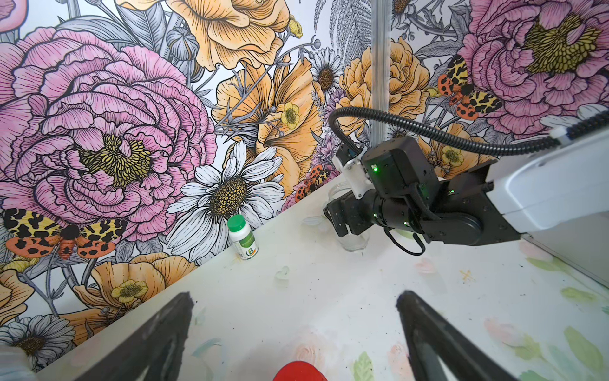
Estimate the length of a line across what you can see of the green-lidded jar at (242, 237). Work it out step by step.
True size ≈ 10.7 cm
Edge pixels: (232, 216), (252, 256)
Apparent size = √((252 − 232)² + (256 − 216)²) = 45 px
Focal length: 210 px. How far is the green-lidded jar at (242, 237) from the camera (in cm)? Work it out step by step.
Depth = focal length × true size / apparent size = 210 × 10.7 / 45 = 49.9 cm
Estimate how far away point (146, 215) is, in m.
0.445
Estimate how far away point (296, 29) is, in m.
0.498
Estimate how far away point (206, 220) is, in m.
0.524
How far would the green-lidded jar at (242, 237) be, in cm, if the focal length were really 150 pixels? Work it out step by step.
Depth = focal length × true size / apparent size = 150 × 10.7 / 45 = 35.7 cm
